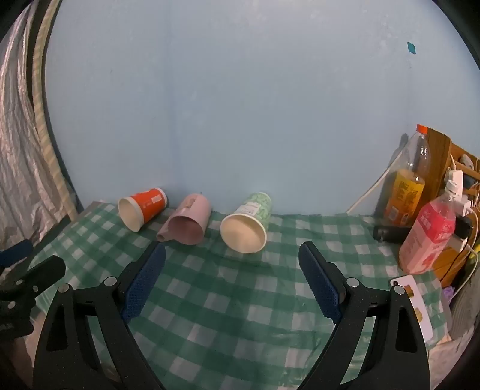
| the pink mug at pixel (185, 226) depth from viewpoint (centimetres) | 38 |
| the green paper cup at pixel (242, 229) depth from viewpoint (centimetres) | 38 |
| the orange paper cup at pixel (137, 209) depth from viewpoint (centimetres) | 36 |
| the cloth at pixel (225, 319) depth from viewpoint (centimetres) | 23 |
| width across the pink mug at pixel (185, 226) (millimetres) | 74 |
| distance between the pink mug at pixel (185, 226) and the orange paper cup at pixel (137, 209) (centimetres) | 11 |
